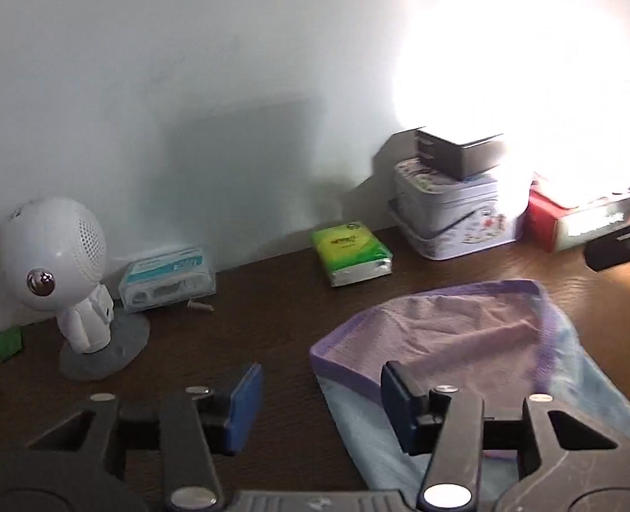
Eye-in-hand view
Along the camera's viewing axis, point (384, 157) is 38.4 centimeters out.
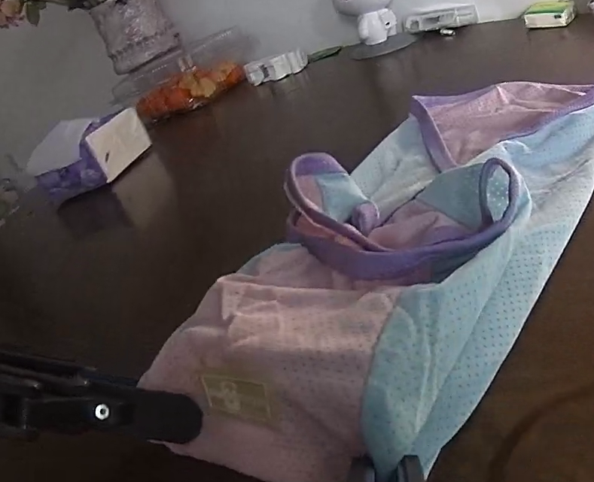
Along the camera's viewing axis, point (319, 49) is 86.2 centimeters out.
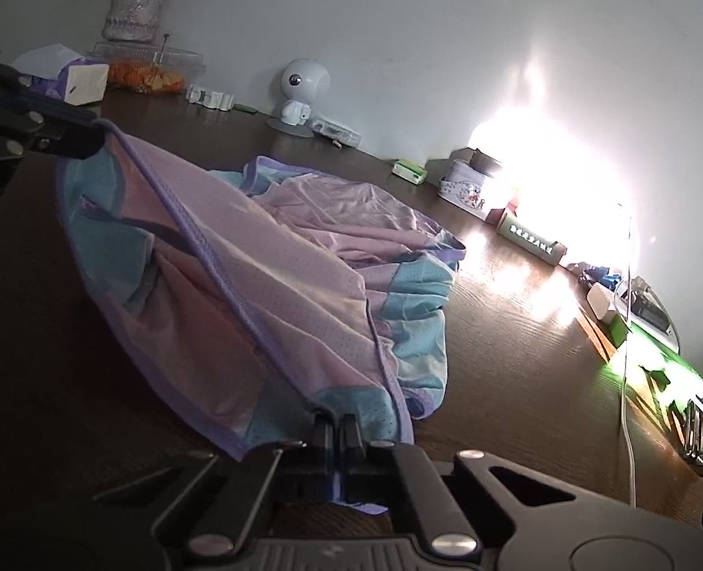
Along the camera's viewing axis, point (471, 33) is 58.1 centimeters out.
